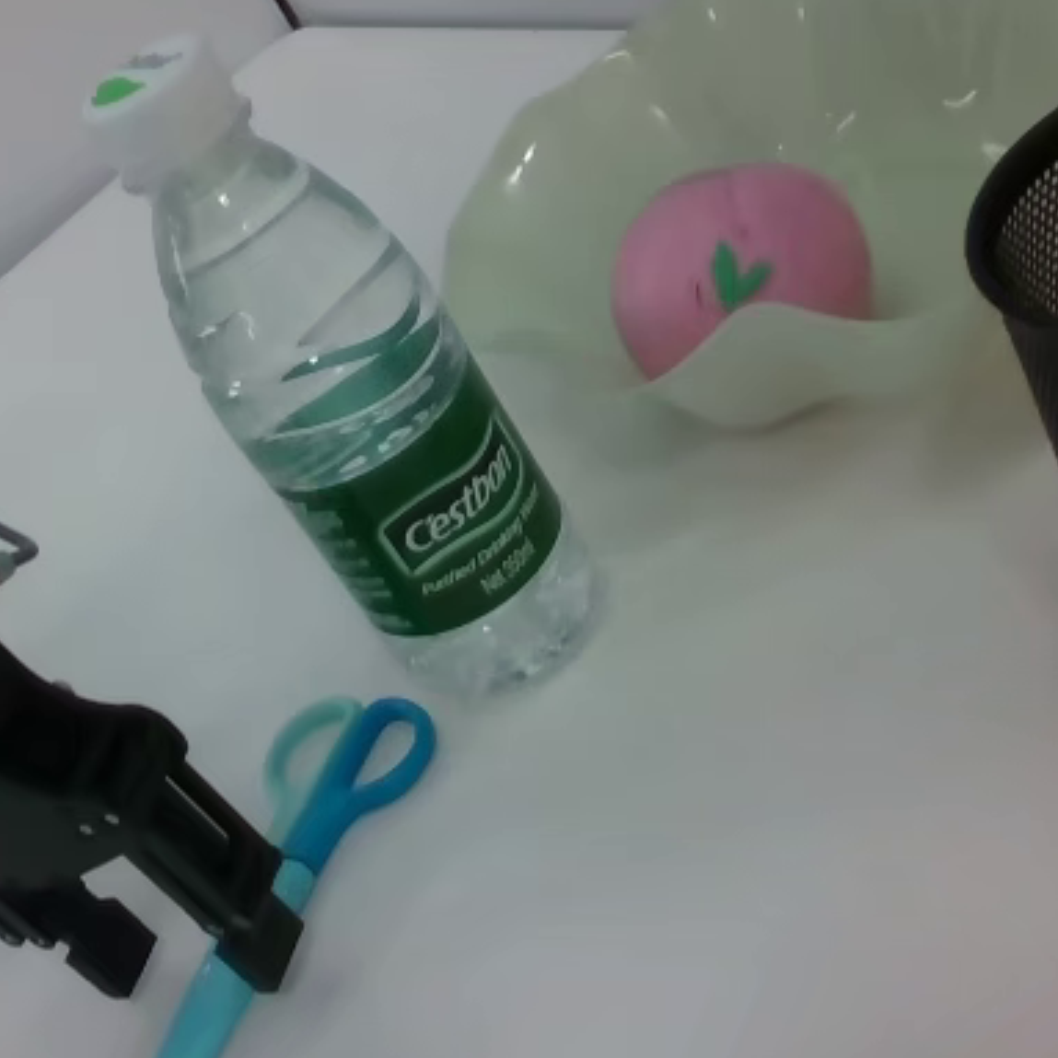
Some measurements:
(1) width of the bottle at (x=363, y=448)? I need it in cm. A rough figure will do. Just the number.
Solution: 6
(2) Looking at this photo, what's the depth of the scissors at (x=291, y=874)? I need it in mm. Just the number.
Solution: 413
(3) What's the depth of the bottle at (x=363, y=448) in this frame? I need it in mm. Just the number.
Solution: 371
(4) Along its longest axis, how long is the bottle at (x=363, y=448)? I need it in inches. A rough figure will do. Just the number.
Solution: 7
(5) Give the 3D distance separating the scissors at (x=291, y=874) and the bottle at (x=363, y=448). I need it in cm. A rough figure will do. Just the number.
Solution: 11
